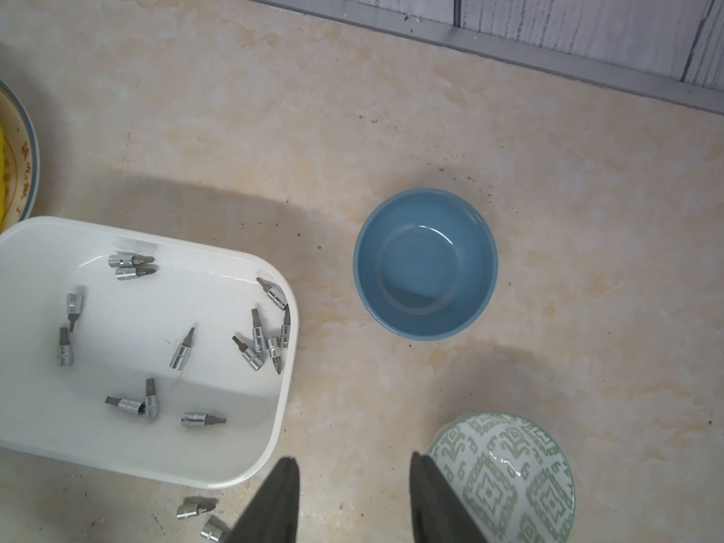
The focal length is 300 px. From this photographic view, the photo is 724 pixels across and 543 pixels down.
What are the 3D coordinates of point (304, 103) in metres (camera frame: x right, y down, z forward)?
(-0.058, -0.155, 0.309)

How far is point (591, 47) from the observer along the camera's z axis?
30.6 centimetres

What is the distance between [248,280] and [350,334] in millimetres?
109

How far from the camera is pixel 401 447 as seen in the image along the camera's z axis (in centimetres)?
27.7

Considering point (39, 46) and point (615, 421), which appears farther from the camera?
point (39, 46)

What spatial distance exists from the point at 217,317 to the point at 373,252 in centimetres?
16.0

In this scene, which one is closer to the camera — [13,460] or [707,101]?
[13,460]

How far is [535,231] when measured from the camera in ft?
0.972

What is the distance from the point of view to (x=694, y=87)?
0.309 m

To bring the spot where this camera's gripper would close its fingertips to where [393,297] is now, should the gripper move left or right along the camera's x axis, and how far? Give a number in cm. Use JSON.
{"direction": "right", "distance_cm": 3.0}

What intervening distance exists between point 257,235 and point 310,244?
0.053m

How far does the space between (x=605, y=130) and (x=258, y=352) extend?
1.278 ft

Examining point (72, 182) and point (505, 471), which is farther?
point (72, 182)

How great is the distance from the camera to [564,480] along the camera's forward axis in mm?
226

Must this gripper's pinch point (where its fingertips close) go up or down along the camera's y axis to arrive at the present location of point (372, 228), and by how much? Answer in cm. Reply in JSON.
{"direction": "up", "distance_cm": 8.7}

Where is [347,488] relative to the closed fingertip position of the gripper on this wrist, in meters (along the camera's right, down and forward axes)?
(-0.012, 0.133, 0.182)

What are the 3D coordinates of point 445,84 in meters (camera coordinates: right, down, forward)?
(0.082, -0.172, 0.311)

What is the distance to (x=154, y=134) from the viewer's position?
0.305m

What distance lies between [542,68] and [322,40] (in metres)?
0.222

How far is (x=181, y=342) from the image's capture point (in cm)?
28.5

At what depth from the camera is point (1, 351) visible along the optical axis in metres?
0.228

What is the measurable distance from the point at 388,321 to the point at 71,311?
29.7cm

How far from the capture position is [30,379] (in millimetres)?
242

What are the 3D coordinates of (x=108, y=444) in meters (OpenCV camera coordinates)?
(-0.196, 0.125, 0.225)

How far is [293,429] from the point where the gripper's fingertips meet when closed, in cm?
21.4
